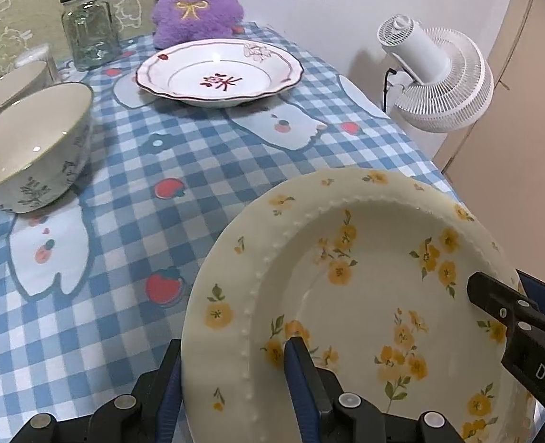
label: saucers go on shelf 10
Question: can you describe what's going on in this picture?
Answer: a black gripper is close to a large cream plate with yellow-orange flowers, set on a blue and white checked tablecloth with hearts. a smaller plate with a dark red design sits further back, with bowls and a glass jar off to the left. there's also a white fan and something purple and plush at the back.

Question: What's the range from the camera to the table @ x=117, y=166? Roughly is fine. Say it as you would aloud.
Answer: two hundred twenty millimetres

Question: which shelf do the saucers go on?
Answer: the saucers go on shelf 10.

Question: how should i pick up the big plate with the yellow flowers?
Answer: grip the rim firmly and keep it level

Question: Estimate depth: the surface at x=444, y=309. Roughly is fine. Say it as you would aloud.
Answer: one hundred fifty-one millimetres

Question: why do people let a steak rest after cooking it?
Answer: resting helps the meat hold onto its juices when you cut it.

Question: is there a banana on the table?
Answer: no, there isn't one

